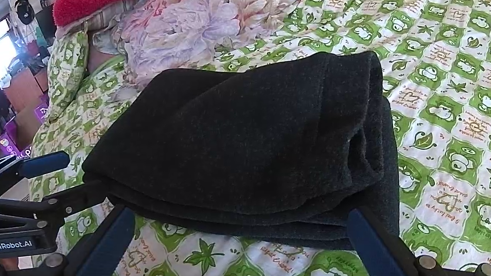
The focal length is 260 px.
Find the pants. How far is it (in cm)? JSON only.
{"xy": [252, 145], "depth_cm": 15.7}
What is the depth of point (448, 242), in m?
0.120
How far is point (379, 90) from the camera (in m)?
0.159
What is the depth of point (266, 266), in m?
0.158
